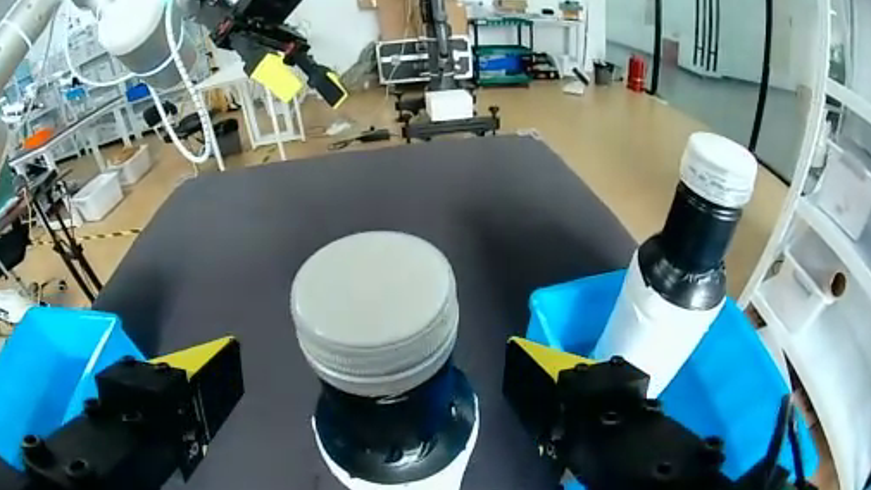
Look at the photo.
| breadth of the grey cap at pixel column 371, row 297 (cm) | 3.7 |
